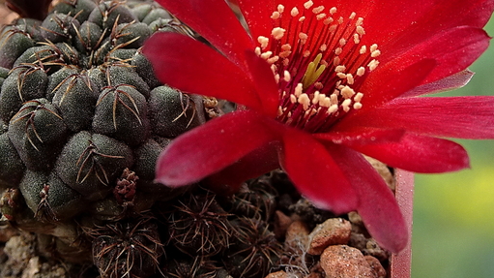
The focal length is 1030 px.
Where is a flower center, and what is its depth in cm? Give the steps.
Position in the image: (317, 64)
Endpoints: (309, 0), (325, 130)
Apparent size = √((325 - 309)² + (130 - 0)²) = 131 px
Actual size ≈ 1.5 cm
Distance from the camera = focal length · actual size / apparent size = 1030 · 1.5 / 131 = 11.8 cm
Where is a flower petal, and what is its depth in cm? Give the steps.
Position in the image: (213, 147)
Endpoints: (157, 174), (267, 121)
Apparent size = √((267 - 157)² + (174 - 121)²) = 122 px
Actual size ≈ 1.2 cm
Distance from the camera = focal length · actual size / apparent size = 1030 · 1.2 / 122 = 10.1 cm
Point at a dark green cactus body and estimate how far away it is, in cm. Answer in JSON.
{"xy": [77, 107], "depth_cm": 11.2}
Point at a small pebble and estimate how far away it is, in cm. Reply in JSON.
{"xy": [347, 269], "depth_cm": 11.8}
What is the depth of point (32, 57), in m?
0.117
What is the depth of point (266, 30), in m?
0.115
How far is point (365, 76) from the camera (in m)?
0.114
